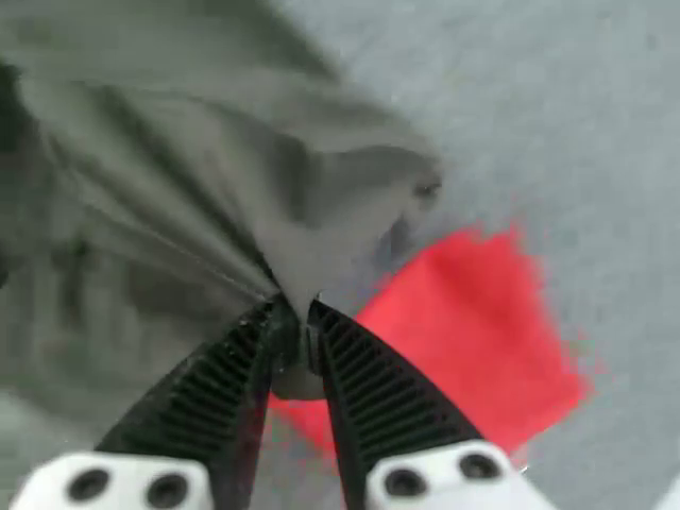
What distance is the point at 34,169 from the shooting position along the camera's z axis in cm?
21.5

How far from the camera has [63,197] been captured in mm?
219

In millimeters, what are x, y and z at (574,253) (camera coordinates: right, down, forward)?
(166, 3, 336)

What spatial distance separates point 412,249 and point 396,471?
0.738ft

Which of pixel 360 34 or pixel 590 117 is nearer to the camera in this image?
pixel 360 34

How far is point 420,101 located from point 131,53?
0.151 meters

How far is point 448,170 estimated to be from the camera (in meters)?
0.290

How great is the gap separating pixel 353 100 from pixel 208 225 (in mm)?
110

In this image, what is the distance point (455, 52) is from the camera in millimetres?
275

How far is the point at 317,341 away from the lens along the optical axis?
126mm

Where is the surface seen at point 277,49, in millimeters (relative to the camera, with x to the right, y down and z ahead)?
(-27, -97, 236)

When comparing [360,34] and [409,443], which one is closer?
[409,443]

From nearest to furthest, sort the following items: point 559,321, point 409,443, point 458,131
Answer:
1. point 409,443
2. point 458,131
3. point 559,321

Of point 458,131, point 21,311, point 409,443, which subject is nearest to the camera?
point 409,443

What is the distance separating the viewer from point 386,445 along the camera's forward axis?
85 mm

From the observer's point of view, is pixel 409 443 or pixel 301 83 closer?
pixel 409 443

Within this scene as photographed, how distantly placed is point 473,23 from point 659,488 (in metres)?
0.430

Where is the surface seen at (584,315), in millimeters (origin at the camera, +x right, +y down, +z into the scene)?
(182, 48, 353)

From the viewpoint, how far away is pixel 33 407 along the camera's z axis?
0.796 ft

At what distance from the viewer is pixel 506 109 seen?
29.3 cm

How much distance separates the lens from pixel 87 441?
24.9 centimetres

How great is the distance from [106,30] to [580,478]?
1.475 ft

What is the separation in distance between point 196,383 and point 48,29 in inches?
7.33
